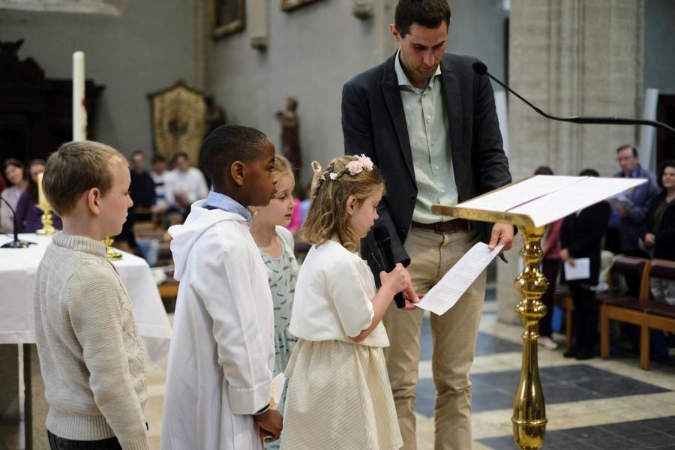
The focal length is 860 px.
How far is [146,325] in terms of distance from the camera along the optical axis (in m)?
3.54

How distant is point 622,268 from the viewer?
22.2 feet

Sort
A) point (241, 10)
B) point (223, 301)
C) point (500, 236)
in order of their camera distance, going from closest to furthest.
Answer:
point (223, 301), point (500, 236), point (241, 10)

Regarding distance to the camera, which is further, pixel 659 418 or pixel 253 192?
pixel 659 418

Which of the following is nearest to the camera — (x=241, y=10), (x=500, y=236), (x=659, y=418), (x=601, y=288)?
(x=500, y=236)

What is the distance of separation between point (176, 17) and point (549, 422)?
43.2ft

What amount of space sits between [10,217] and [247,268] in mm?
7897

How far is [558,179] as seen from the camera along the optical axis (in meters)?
2.57

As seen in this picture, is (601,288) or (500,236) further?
(601,288)

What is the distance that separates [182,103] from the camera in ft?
51.7

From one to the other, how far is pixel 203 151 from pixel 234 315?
0.48 m

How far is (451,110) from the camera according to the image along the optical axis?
120 inches

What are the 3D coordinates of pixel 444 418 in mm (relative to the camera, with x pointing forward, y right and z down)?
(3107, 388, 704)

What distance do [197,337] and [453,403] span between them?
1216 millimetres

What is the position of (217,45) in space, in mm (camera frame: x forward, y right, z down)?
(15945, -2228, -3345)

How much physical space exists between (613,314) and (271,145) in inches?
192

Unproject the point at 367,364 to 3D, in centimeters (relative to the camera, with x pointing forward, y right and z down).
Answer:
(284, 10, 46)

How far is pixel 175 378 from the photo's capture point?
2.27 m

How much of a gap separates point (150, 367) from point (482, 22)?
656 cm

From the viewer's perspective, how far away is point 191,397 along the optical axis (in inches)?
89.7

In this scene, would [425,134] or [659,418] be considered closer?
[425,134]

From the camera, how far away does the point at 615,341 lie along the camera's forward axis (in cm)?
719

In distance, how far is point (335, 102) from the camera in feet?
38.7
